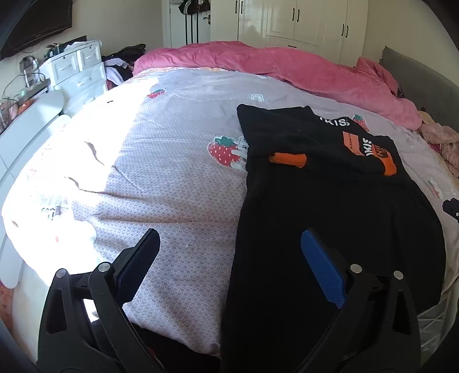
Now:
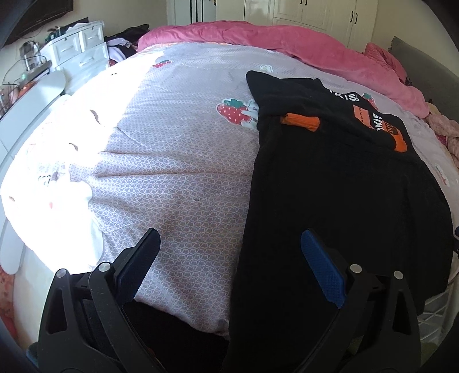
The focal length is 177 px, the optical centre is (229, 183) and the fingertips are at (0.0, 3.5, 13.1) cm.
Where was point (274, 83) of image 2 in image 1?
[264, 118]
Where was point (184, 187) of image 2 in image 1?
[178, 234]
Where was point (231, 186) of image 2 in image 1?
[219, 233]
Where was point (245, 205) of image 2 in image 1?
[232, 250]
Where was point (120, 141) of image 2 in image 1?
[119, 182]
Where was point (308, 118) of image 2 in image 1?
[295, 156]
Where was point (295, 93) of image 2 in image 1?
[284, 128]
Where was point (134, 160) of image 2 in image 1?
[132, 205]
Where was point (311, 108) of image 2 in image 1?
[299, 145]
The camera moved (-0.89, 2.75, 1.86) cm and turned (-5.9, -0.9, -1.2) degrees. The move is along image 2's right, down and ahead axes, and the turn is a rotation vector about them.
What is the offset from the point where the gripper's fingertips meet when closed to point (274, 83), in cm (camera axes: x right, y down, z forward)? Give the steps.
Same point in image 1: (264, 118)
Lens distortion: too large to triangulate
Depth by eye ≈ 25.8 cm
Right of the camera ≈ 7.7 cm
Down from the camera ≈ -16.8 cm
From the fingertips = (right, down, depth) − fingertips = (7.7, -16.8, 25.8) − (0.0, 3.5, 13.1) = (7.7, -20.3, 12.7) cm
Between the fingers? no
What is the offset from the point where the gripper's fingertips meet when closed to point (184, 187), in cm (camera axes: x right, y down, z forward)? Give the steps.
Same point in image 1: (178, 234)
Lens distortion: too large to triangulate
Depth by eye ≈ 14.8 cm
Right of the camera = (x − centre x) × depth ÷ focal length = (184 − 229) × 14.8 ÷ 177 = -3.8 cm
Down from the camera = (y − centre y) × depth ÷ focal length = (187 − 183) × 14.8 ÷ 177 = 0.3 cm
From the fingertips = (right, down, depth) − fingertips = (-3.8, 0.3, 14.8) − (0.0, 3.5, 13.1) = (-3.8, -3.2, 1.7) cm
Between the fingers? no
